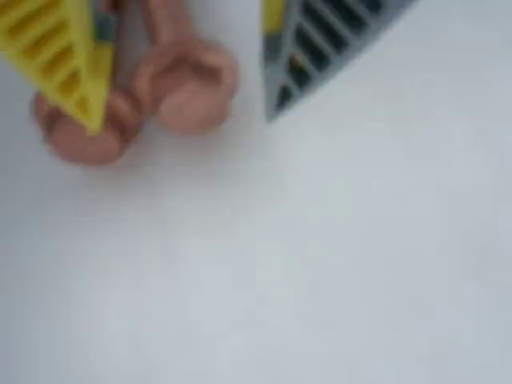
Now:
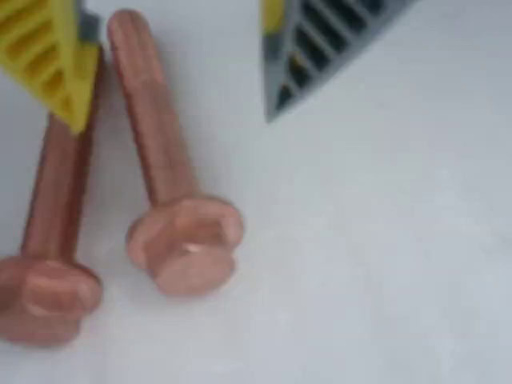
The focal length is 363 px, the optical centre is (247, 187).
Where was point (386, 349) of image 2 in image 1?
out of view
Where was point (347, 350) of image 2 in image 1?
out of view
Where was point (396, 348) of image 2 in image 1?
out of view
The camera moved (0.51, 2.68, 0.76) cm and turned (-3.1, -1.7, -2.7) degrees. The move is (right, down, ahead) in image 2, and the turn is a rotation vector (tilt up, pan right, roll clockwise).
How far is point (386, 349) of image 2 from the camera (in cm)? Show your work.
Same point in image 1: out of view, so can't triangulate
Estimated depth ≈ 19.9 cm
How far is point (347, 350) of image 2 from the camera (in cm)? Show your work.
Same point in image 1: out of view, so can't triangulate
Estimated depth ≈ 19.9 cm
